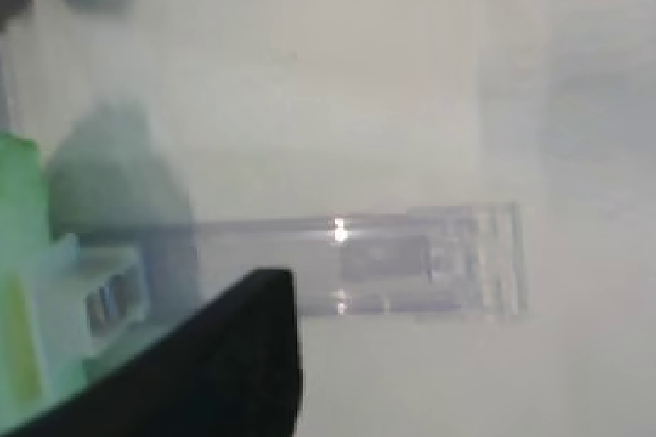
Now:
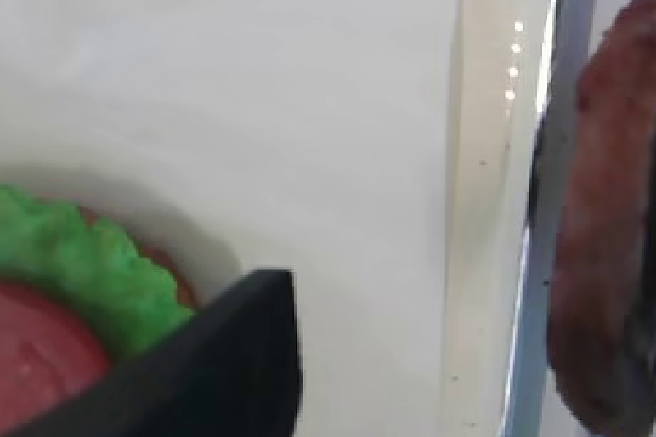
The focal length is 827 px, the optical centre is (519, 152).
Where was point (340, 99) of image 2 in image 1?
out of view
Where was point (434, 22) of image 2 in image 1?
out of view
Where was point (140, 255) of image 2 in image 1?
out of view
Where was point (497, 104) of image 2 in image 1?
out of view
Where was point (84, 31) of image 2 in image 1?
out of view
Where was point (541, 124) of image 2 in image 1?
out of view
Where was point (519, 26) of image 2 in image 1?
out of view
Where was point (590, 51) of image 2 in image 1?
out of view
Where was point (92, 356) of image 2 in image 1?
out of view
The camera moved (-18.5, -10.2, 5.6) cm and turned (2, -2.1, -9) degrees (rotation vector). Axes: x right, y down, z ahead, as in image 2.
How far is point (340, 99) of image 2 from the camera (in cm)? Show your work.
Same point in image 1: out of view, so can't triangulate
Depth: about 21.7 cm
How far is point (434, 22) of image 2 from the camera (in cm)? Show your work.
Same point in image 1: out of view, so can't triangulate
Depth: about 21.2 cm
